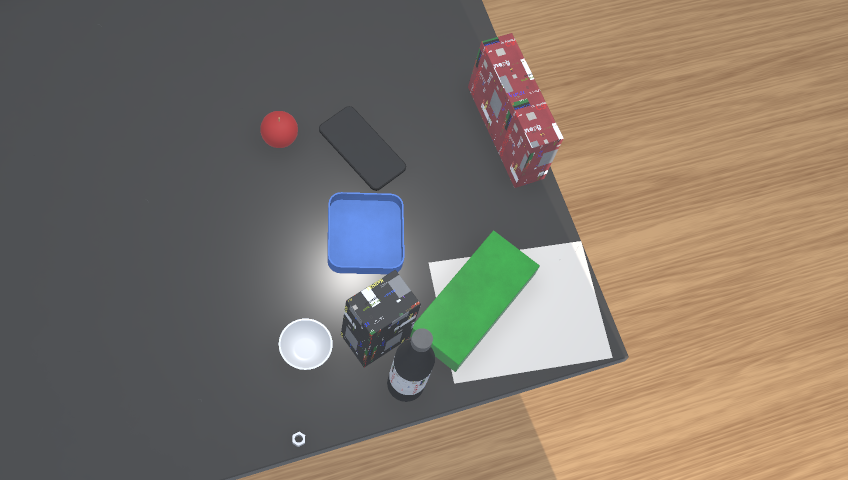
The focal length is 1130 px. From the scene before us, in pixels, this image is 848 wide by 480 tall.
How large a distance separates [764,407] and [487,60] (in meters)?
1.152

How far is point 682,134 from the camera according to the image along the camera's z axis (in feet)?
9.215

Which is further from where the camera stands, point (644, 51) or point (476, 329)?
point (644, 51)

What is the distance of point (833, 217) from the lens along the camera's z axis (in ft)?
9.074

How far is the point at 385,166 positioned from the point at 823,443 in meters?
1.271

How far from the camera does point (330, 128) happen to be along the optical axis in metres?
1.960

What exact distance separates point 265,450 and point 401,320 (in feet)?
0.969

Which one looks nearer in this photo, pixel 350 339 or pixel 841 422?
pixel 350 339

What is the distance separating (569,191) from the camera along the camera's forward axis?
2708 millimetres

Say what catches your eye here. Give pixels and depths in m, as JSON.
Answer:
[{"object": "bowl", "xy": [305, 344], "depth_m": 1.806}, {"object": "bottle", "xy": [411, 366], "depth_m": 1.648}]

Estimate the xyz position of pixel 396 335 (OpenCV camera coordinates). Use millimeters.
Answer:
(-43, 149, 1758)

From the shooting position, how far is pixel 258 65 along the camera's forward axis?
2.002 m

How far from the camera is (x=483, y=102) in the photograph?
1981 millimetres

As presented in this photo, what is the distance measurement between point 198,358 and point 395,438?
745 millimetres

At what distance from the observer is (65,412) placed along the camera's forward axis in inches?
67.82

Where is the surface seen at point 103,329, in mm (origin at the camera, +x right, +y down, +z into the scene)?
(-507, 141, 1781)

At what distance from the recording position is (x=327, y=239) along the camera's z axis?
1886 mm

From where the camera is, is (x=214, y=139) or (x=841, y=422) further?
(x=841, y=422)
